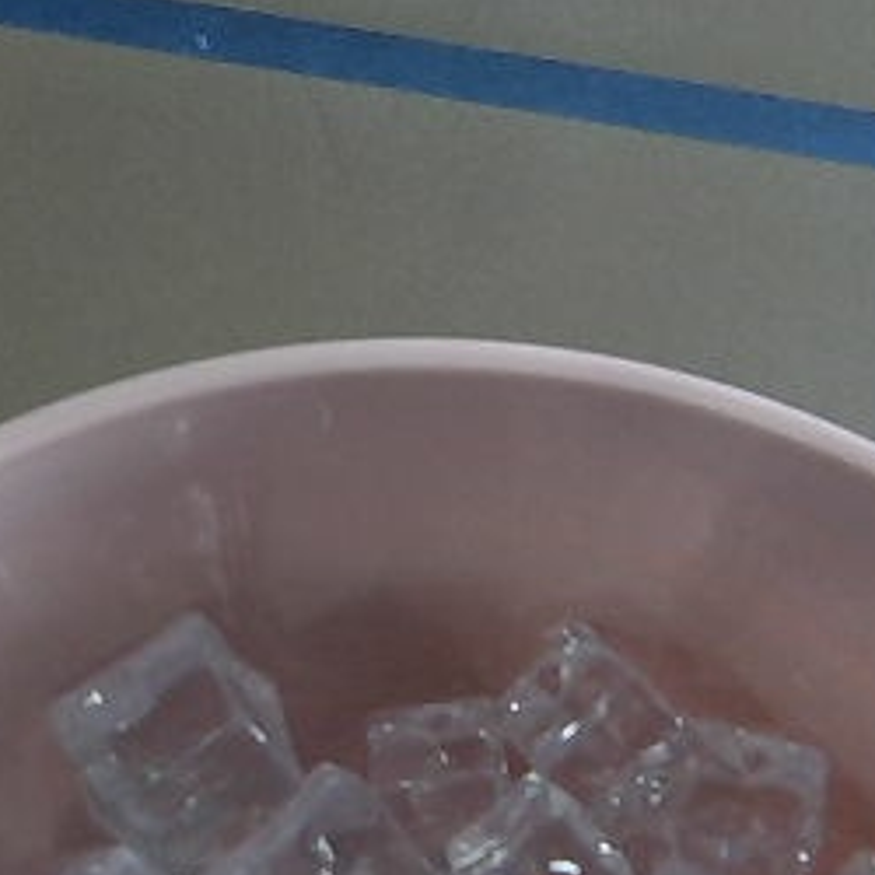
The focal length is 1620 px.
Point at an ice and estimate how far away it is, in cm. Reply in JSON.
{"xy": [176, 736], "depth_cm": 21.2}
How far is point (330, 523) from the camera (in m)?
0.19
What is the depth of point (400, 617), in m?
0.21
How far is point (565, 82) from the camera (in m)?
0.28
